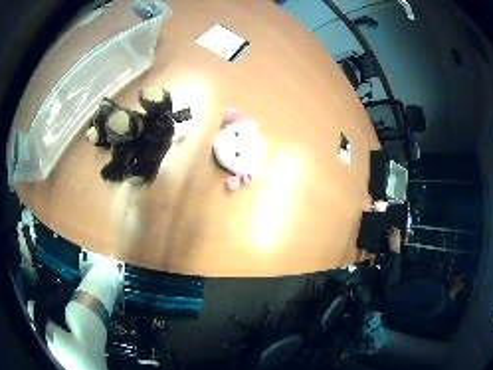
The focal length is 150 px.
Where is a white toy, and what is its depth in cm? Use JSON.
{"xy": [238, 143], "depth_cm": 30.5}
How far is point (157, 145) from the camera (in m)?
0.241
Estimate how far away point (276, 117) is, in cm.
46.3
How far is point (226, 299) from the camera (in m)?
1.218
